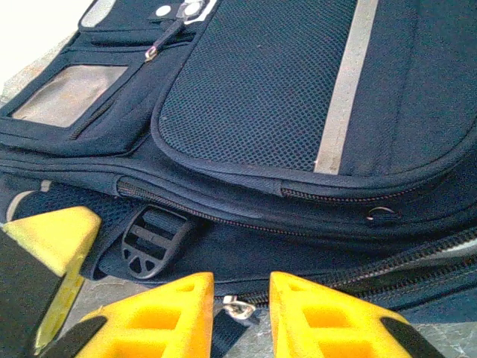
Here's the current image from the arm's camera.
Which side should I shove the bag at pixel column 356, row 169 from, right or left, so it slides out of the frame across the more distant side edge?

Right.

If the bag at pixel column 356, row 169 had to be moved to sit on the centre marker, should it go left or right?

Left.

